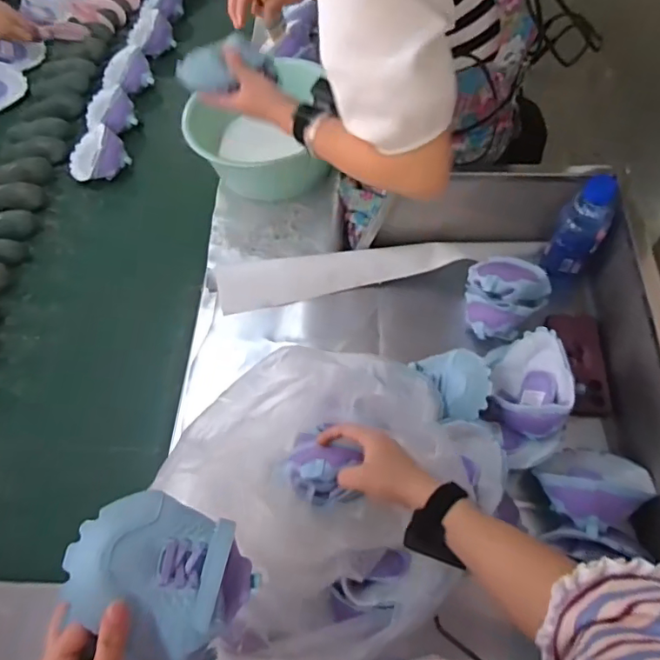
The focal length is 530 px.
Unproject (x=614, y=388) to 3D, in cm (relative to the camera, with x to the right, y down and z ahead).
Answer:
(42.0, 8.6, 77.4)

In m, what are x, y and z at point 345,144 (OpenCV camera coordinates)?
(0.021, -0.242, 0.703)

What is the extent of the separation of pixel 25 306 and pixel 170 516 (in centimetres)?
77.9

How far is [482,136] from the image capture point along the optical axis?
79.4 centimetres

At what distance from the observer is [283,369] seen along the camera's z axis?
71.1 cm

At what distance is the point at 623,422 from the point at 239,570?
1.914 feet

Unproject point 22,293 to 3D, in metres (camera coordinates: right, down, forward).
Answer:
(-0.599, -0.071, 1.053)

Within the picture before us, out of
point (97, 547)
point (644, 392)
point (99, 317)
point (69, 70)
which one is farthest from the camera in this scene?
point (69, 70)

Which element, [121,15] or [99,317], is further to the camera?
[121,15]

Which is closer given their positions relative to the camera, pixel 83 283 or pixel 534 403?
pixel 534 403

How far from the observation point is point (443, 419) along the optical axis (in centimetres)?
69.0

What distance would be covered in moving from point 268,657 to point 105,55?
57.13 inches

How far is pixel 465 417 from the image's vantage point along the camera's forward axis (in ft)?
2.30

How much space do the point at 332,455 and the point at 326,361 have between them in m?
0.11

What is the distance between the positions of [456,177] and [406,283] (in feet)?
0.61

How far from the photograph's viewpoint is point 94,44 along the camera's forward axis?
1.38m

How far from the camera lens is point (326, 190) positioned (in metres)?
1.05

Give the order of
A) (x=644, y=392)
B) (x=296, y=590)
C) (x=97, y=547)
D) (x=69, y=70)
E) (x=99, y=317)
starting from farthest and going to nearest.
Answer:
(x=69, y=70), (x=99, y=317), (x=644, y=392), (x=296, y=590), (x=97, y=547)

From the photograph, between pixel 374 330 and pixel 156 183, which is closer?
pixel 374 330

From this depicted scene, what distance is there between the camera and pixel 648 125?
2087 millimetres

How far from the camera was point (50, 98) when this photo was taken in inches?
52.87

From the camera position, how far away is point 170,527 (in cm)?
43.7

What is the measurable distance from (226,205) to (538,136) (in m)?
0.59
